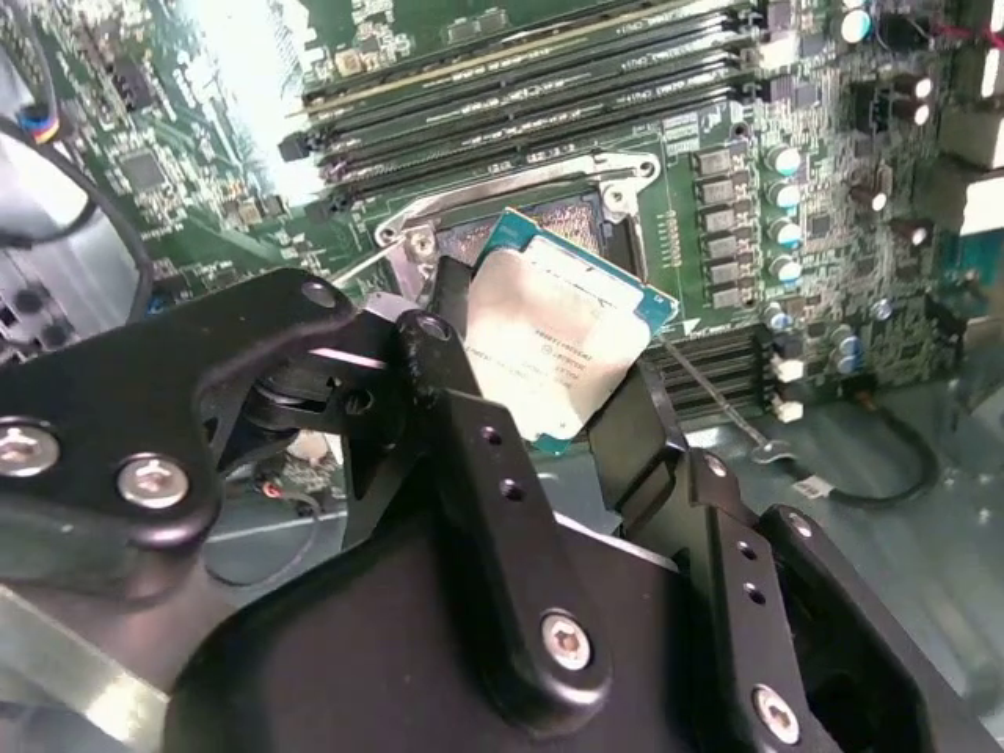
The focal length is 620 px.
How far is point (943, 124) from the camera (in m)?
0.20
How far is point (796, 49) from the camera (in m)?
0.19
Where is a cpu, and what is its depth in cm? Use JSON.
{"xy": [556, 336], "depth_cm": 14.6}
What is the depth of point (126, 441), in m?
0.07
